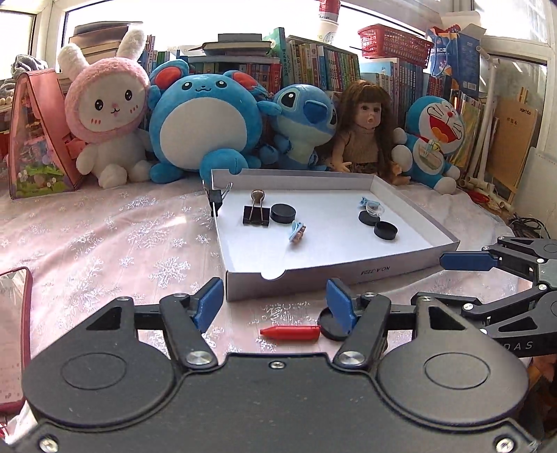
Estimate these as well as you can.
- Could you tell me how far apart pixel (133, 87) and pixel (202, 6) really are, in centimeters?
- Somewhere around 43.0cm.
- Of pixel (359, 277) and pixel (410, 29), which has the smaller depth?
- It's pixel (359, 277).
- Can you tell how far pixel (301, 329) is from the camera, in centimeters?
- I'd say 18.5cm.
- Tell me the distance between the camera and pixel (202, 6). Answer in centimeters.
- 53.3cm or so.
